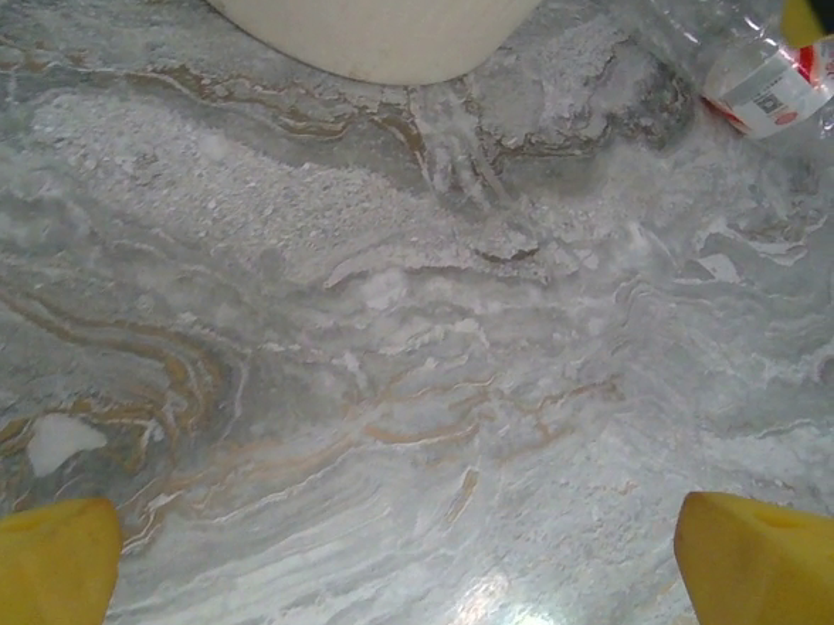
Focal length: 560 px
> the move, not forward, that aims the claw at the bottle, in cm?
Right: 20.8 cm; up: 8.5 cm.
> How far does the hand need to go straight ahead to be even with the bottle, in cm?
33.6 cm.
